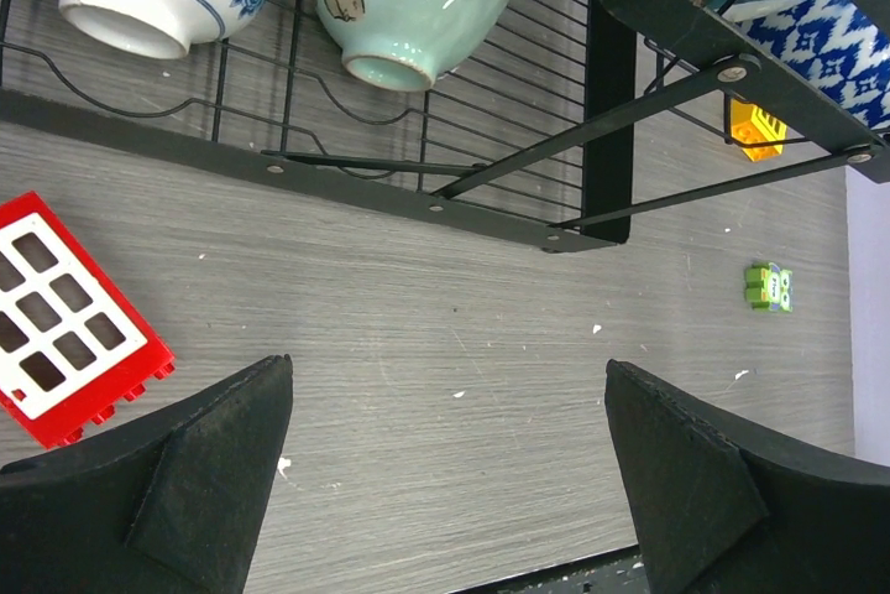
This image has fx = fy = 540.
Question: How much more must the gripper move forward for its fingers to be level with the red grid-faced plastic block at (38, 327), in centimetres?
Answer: roughly 6 centimetres

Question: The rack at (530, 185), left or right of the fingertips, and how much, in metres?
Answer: 0.06 metres right

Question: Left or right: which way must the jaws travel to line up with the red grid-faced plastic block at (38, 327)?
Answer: left

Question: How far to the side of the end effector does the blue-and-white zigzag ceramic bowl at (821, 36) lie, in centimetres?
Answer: 15 centimetres right

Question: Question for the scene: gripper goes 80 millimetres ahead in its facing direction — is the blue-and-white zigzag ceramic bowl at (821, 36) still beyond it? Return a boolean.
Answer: true

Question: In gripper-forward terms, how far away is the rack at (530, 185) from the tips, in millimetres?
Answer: roughly 266 millimetres

